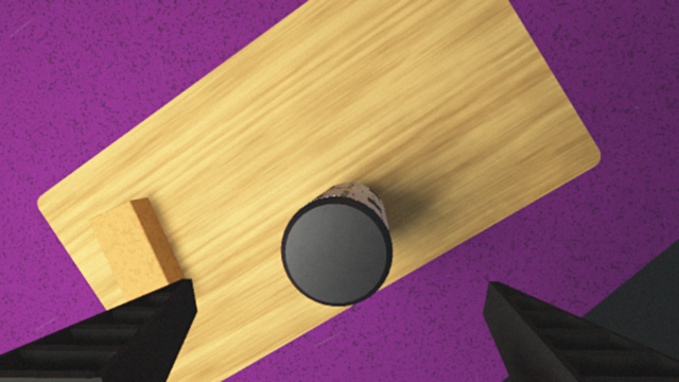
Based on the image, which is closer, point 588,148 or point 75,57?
point 588,148

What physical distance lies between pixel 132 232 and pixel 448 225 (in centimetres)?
28.6

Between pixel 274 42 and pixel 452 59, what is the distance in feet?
0.517

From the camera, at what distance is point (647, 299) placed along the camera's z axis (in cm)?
89.2

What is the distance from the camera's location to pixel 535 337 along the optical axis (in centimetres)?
9.2

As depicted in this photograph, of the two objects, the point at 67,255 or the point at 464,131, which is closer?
the point at 464,131

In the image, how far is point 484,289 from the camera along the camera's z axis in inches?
12.28

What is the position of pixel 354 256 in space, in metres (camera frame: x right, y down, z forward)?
(0.009, 0.037, 0.195)

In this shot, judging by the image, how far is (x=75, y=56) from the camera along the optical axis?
32.9 centimetres

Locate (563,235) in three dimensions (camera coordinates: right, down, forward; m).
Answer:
(0.196, 0.039, 0.301)

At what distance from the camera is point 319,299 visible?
20.0 cm

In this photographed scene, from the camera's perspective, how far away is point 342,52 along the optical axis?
304mm

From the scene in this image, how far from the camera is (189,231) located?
334 mm

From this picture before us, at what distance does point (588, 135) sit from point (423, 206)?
0.488ft

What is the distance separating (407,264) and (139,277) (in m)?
0.246

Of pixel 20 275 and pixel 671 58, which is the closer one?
pixel 671 58

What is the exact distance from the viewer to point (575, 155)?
293 mm
